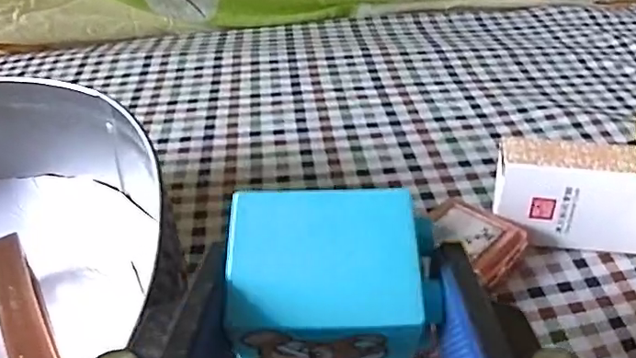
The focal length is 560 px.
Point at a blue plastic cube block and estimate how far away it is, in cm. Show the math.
Pixel: (322, 273)
Edge pixels: (226, 284), (422, 280)
Apparent size = sqrt((422 - 226)**2 + (284 - 280)**2) = 196 px
Actual size ~ 3.8 cm
Distance from the camera = focal length * actual size / apparent size = 560 * 3.8 / 196 = 10.9 cm
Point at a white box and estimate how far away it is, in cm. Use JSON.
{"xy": [577, 194], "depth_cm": 22.3}
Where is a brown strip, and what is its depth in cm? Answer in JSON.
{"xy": [30, 348], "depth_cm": 15.2}
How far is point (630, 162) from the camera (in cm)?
22.2
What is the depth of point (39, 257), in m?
0.223
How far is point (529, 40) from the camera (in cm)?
44.5
